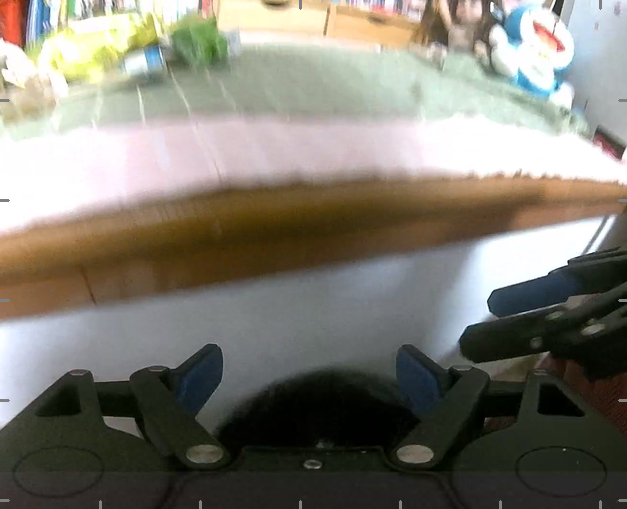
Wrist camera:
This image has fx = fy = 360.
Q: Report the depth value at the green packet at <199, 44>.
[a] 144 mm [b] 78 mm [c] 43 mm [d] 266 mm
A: d
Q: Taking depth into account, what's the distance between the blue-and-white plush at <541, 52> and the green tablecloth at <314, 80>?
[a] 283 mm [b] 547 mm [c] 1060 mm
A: b
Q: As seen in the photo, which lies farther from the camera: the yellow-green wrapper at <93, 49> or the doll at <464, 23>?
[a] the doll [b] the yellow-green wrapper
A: a
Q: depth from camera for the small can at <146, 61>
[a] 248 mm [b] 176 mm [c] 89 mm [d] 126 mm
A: a
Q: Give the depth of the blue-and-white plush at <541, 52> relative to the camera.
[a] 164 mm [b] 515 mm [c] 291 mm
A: b
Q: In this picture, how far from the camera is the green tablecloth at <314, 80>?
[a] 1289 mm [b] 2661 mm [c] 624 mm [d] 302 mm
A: d
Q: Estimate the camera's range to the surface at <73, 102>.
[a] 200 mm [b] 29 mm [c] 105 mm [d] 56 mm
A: a
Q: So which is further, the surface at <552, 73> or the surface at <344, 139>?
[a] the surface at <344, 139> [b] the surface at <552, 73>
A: b
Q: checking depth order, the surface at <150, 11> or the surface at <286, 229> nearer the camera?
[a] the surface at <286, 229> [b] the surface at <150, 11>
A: a
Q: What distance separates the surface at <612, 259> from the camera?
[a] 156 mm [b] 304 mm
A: a
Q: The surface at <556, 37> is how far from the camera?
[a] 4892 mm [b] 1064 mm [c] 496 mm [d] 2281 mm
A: c
